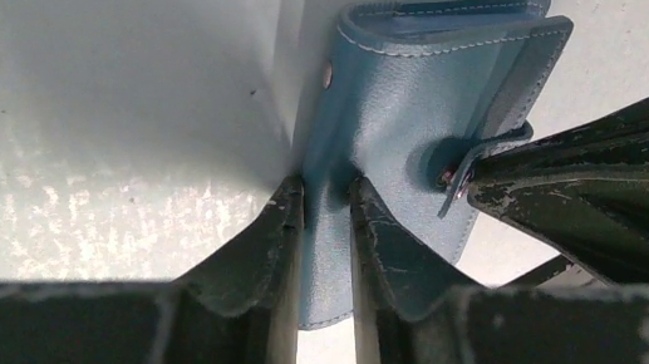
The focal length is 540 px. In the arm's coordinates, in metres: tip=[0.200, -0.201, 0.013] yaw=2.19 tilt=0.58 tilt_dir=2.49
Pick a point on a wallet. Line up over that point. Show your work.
Wallet: pixel (439, 65)
Where the gripper would land: (329, 189)
Error right in the image: about 0.026 m
Error up in the image: about 0.037 m
Image right, in the arm's axes = (cos(yaw), sin(yaw)) = (cos(2.19), sin(2.19)) = (-0.580, 0.814)
Image up, in the arm's axes = (-sin(yaw), cos(yaw)) = (-0.814, -0.580)
Move = error right * image right + error up * image up = 0.026 * (-0.580, 0.814) + 0.037 * (-0.814, -0.580) = (-0.045, 0.000) m
Target = tip + move = (0.200, -0.201) + (-0.045, 0.000) = (0.155, -0.201) m
Distance to move = sqrt((-0.045)^2 + 0.000^2) = 0.045 m
Lined up before moving (within 0.02 m)? 0.045 >= 0.02, so no
